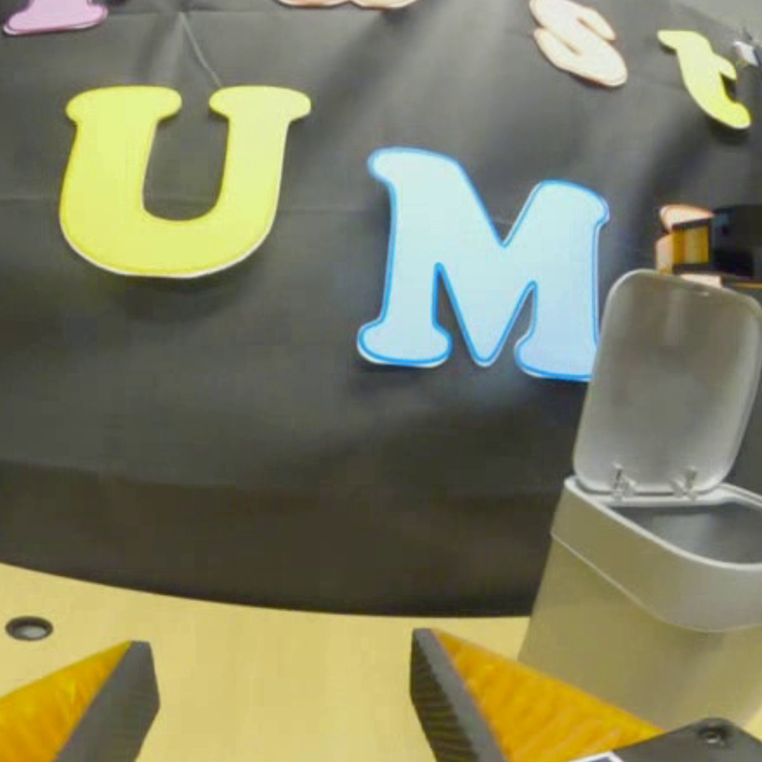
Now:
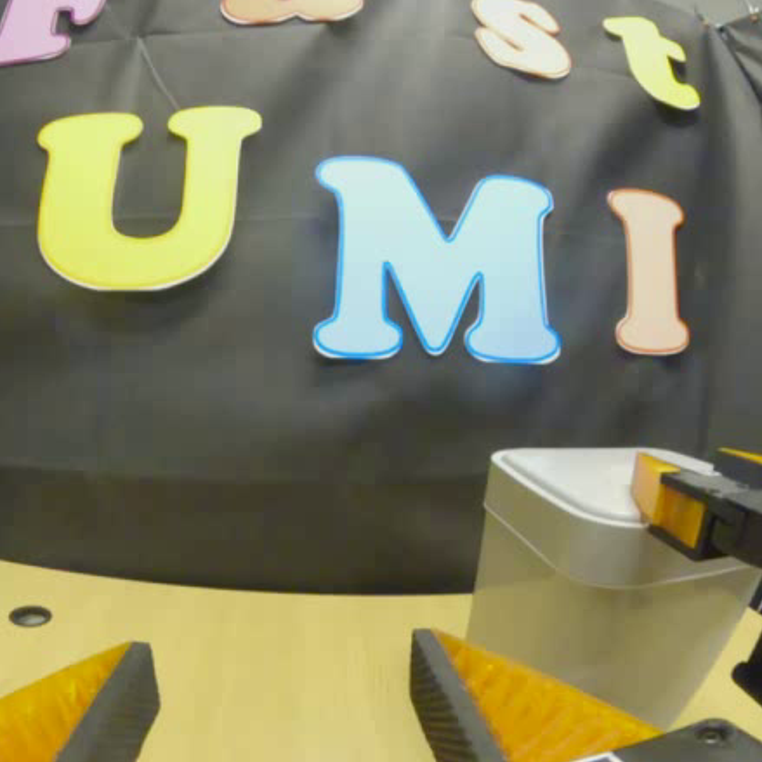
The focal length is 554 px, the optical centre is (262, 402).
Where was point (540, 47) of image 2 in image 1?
[598, 53]
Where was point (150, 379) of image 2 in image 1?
[175, 375]
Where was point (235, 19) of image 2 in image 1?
[284, 0]
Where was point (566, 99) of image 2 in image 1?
[622, 108]
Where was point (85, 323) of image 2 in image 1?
[106, 310]
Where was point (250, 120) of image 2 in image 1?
[299, 103]
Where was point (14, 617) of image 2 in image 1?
[13, 627]
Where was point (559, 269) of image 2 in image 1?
[612, 284]
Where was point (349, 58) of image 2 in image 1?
[404, 48]
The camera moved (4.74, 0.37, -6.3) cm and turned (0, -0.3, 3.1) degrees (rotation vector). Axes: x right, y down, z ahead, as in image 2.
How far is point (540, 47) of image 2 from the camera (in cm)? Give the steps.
In image 1: (598, 53)
Lens distortion: too large to triangulate
Depth by eye: about 70.3 cm
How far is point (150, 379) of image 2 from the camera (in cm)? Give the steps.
In image 1: (175, 375)
Lens distortion: small
Corrected for the turn = (175, 375) rotated by (0, 0.3, -3.1) degrees = (177, 380)
Disparity in x = 177 - 150 = 27 px
Pixels from centre = 177 - 262 = -85 px
Depth = (focal length * move right - pixels from centre * move ahead) / disparity = (554 * 4.74 - (-85) * (-6.3)) / 27 = (2625.96 - 535.5) / 27 = 2090.46 / 27 = 77.4 cm
